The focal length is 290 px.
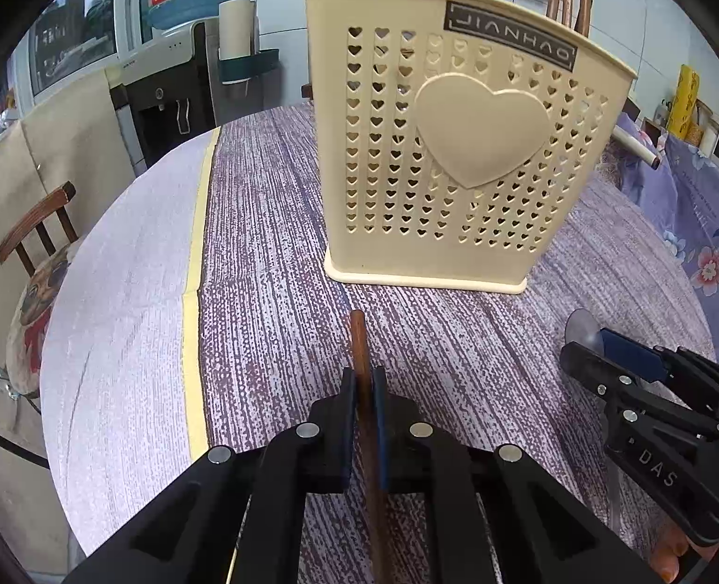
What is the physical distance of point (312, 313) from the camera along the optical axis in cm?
15.4

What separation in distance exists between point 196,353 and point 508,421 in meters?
0.164

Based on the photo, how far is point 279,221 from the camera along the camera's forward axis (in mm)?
206

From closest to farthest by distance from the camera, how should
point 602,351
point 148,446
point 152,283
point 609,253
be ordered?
point 148,446 < point 602,351 < point 152,283 < point 609,253

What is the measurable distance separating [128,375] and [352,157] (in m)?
0.166

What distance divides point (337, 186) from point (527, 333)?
133 mm

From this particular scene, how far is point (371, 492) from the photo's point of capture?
9.5 centimetres

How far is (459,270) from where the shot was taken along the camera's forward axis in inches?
6.27

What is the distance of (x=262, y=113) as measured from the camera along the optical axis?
407 mm

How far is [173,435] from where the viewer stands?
0.105 metres

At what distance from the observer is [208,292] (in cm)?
16.0

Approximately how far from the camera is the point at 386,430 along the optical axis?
0.078m

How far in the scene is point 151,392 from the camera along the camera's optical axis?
11.7 centimetres

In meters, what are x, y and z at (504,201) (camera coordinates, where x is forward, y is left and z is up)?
(0.119, -0.068, 0.043)

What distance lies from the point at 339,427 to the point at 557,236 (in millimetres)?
247

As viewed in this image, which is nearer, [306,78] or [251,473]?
[251,473]

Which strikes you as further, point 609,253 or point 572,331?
point 609,253

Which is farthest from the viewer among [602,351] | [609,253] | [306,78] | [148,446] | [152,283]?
[306,78]

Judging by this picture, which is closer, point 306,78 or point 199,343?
point 199,343

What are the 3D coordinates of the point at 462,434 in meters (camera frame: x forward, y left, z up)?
(0.113, -0.047, -0.064)

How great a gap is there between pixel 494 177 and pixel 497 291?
8.2 cm

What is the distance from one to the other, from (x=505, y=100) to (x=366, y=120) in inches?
2.12

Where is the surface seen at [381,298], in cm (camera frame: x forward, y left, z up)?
(16.1, -1.2, -0.3)
